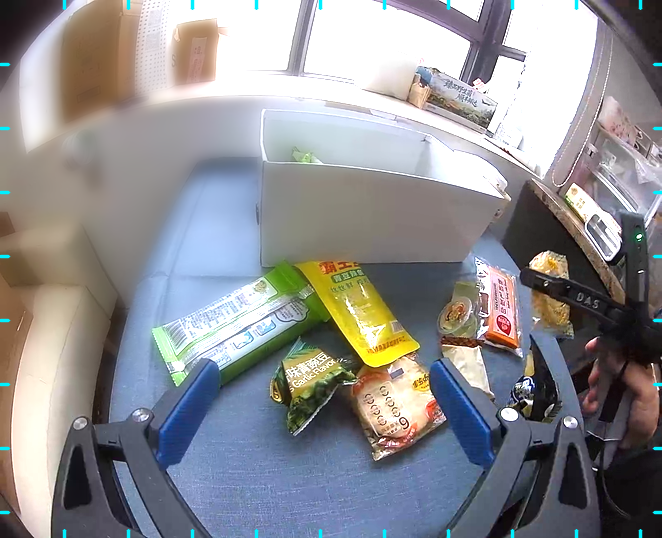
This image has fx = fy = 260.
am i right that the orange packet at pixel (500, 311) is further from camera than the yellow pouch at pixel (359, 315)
Yes.

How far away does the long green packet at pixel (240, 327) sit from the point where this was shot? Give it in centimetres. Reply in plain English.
The camera's distance to the long green packet at pixel (240, 327) comes out to 20.1 centimetres.

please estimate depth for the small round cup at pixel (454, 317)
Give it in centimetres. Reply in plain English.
Looking through the camera, the small round cup at pixel (454, 317) is about 24.0 centimetres away.

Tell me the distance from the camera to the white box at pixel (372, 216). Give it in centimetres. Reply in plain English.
The camera is separated from the white box at pixel (372, 216) by 23.9 centimetres.

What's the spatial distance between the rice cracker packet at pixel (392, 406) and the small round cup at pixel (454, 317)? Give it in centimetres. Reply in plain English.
The straight-line distance between the rice cracker packet at pixel (392, 406) and the small round cup at pixel (454, 317) is 12.0 centimetres.

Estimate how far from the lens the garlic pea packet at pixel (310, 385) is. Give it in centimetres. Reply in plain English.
In this image, the depth of the garlic pea packet at pixel (310, 385) is roughly 16.0 centimetres.

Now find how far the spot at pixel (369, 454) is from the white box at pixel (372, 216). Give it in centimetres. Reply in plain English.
The Euclidean distance from the white box at pixel (372, 216) to the spot at pixel (369, 454) measures 21.4 centimetres.

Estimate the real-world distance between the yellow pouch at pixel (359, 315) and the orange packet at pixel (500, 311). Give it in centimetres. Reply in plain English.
The distance from the yellow pouch at pixel (359, 315) to the orange packet at pixel (500, 311) is 20.3 centimetres.

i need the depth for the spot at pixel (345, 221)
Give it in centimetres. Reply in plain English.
Relative to the camera, the spot at pixel (345, 221) sits at a depth of 23.8 centimetres.

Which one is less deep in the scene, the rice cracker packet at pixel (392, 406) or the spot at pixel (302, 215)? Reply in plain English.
Comparing the rice cracker packet at pixel (392, 406) and the spot at pixel (302, 215), the smaller distance from the camera belongs to the rice cracker packet at pixel (392, 406).

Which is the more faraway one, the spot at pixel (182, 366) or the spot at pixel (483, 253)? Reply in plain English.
As for the spot at pixel (182, 366) and the spot at pixel (483, 253), the farther away is the spot at pixel (483, 253).

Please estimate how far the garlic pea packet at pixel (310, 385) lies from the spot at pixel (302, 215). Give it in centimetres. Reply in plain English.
Measured point to point, the garlic pea packet at pixel (310, 385) and the spot at pixel (302, 215) are 14.4 centimetres apart.

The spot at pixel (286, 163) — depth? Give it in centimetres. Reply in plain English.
Seen from the camera, the spot at pixel (286, 163) lies at a depth of 17.8 centimetres.

